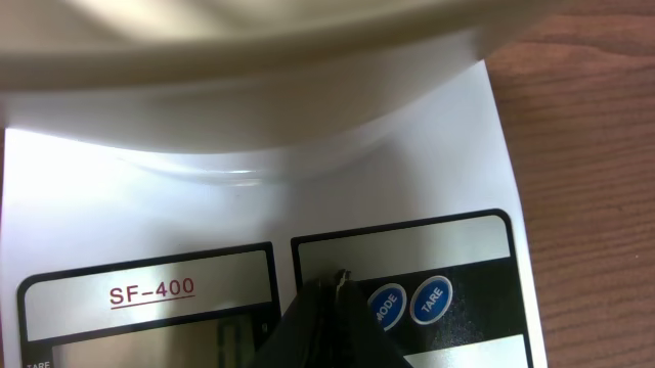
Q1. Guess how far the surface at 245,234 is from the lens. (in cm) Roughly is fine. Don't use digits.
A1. Ten centimetres.

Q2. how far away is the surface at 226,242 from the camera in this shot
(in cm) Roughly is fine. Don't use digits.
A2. Nine centimetres.

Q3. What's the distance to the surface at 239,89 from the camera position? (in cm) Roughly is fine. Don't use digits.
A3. Ten centimetres.

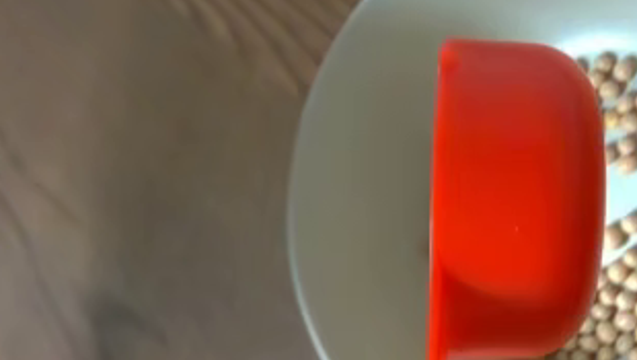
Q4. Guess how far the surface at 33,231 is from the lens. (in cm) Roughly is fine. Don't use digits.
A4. Fifty-nine centimetres.

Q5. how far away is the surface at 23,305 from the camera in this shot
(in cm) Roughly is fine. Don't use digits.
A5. Fifty-eight centimetres.

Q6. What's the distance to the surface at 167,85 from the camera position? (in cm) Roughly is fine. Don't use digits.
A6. Forty-nine centimetres.

